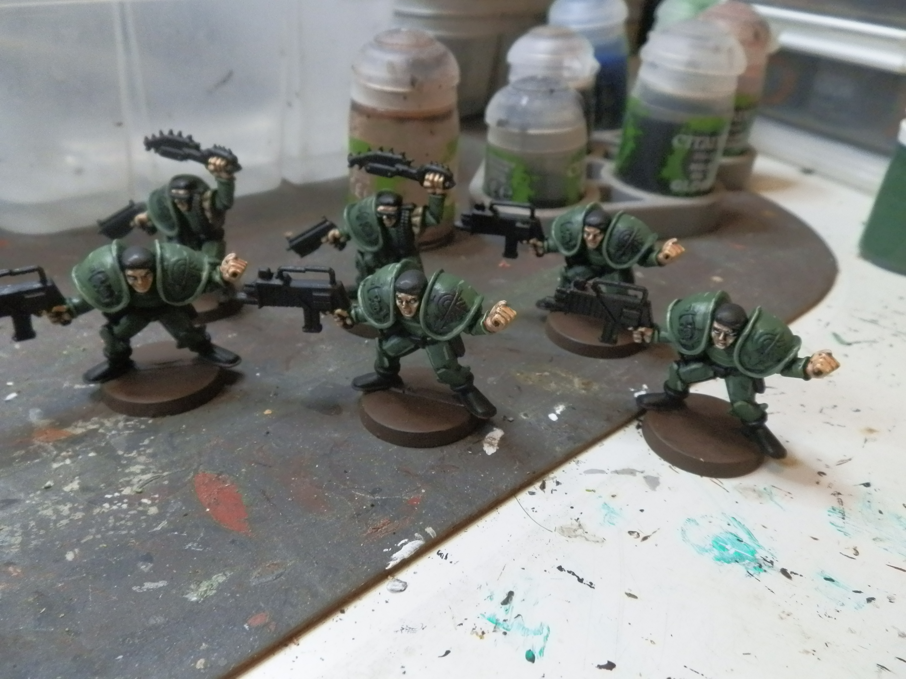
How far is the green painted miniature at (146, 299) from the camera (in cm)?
14.5
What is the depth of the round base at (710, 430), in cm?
15.4
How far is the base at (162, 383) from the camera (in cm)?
15.5
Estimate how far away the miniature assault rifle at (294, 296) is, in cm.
14.9
